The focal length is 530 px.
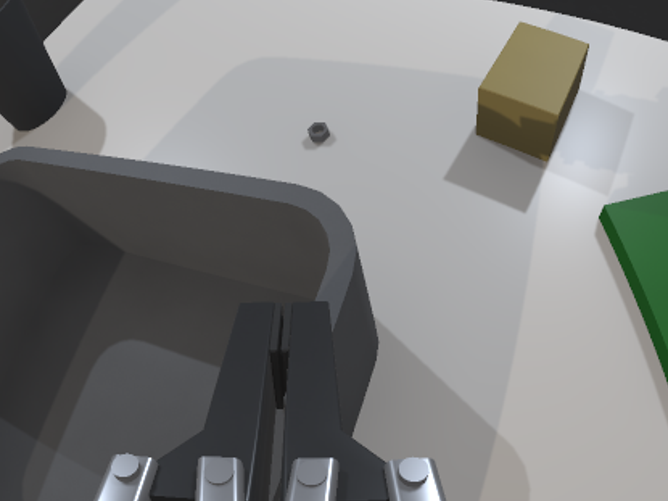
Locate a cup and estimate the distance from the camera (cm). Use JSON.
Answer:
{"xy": [4, 57], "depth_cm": 26.3}

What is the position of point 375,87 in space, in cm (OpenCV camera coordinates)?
(2.3, -8.9, 27.8)

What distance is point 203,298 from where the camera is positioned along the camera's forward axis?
224 millimetres

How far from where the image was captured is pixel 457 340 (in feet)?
0.66

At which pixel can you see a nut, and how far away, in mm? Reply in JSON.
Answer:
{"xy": [321, 129], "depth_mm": 266}

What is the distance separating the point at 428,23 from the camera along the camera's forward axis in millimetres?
301

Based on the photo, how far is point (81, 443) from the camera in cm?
19.8

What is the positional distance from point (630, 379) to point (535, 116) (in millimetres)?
119

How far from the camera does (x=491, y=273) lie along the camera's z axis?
0.21 metres

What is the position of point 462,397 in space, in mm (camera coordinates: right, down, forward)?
(49, 55, 189)

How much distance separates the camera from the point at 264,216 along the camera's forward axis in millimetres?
166

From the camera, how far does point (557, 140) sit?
0.791 feet

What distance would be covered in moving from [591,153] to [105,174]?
218 mm

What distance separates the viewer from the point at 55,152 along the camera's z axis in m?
0.19

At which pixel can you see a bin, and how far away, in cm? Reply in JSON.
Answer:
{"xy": [58, 380], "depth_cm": 21.5}

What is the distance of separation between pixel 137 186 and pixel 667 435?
218 mm

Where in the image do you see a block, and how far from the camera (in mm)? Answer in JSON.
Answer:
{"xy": [530, 91], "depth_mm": 218}
